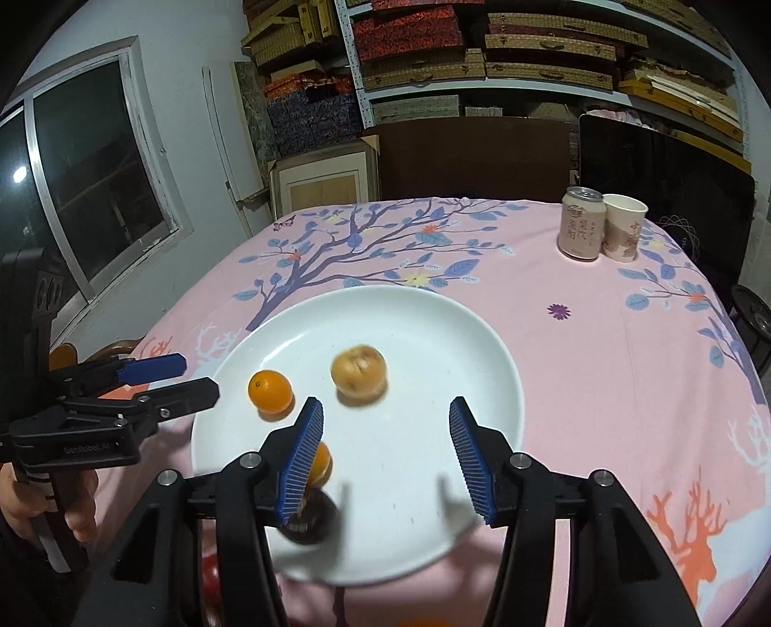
Query: width of the pale yellow fruit @ column 360, row 375? (Unit: cm) Just the number.
Result: 4.2
Query: Which of the two, the paper cup or the pale yellow fruit @ column 360, row 375, is further from the camera?
Result: paper cup
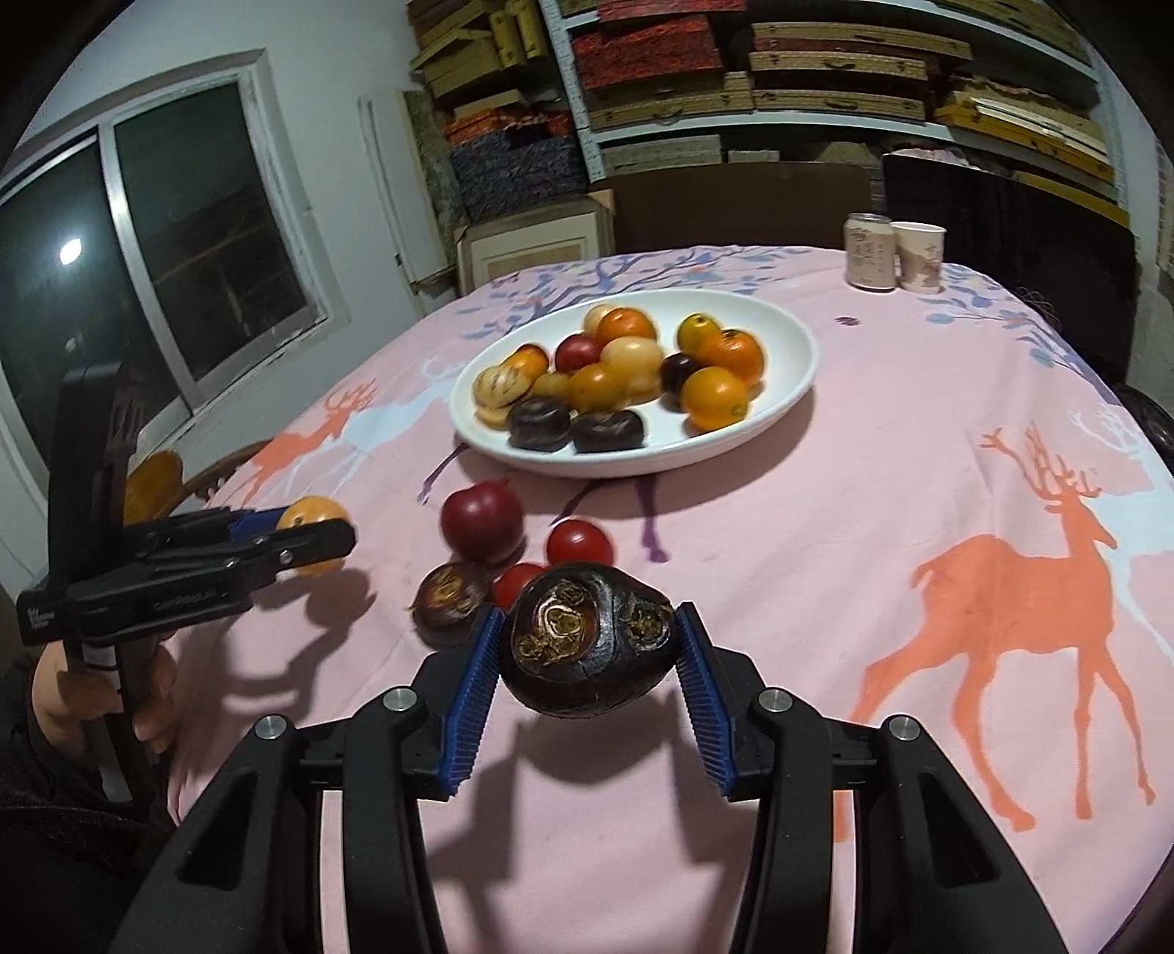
Query: width of the dark purple fruit @ column 588, row 637? (Unit: cm) Just the number.
Result: 4.1
Query: Which of the two, the white plate or the paper cup, is further from the camera?
Result: paper cup
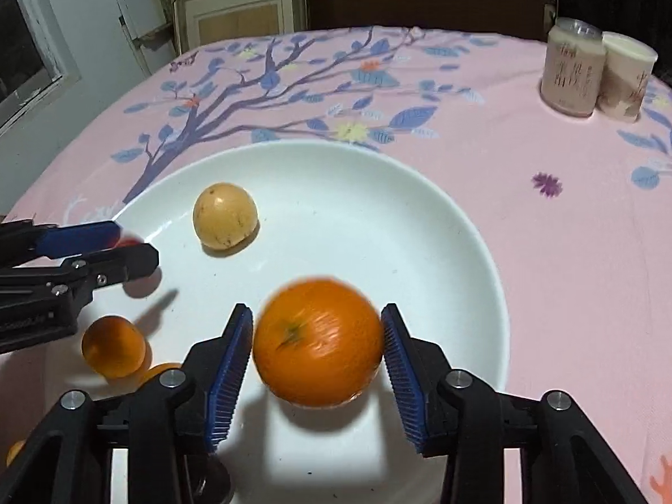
Query: width of the large orange @ column 317, row 338? (Unit: cm) Just the number.
Result: 3.8
Query: Which of the two, the plate or the large orange @ column 317, row 338, is further from the camera?
Result: plate
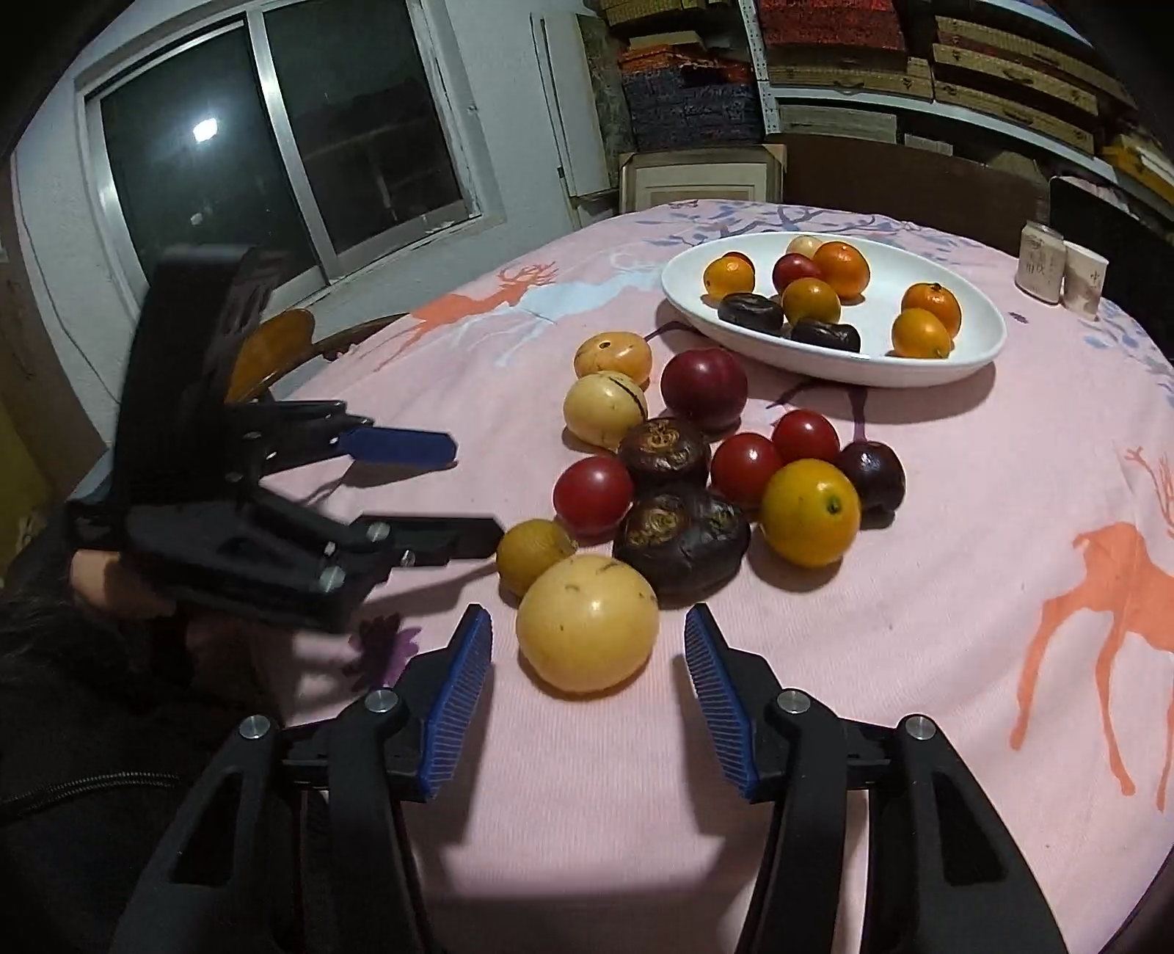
Query: Which of the two, the orange fruit @ column 845, row 269 or the pale yellow fruit @ column 588, row 617, is further from the camera?
Result: orange fruit
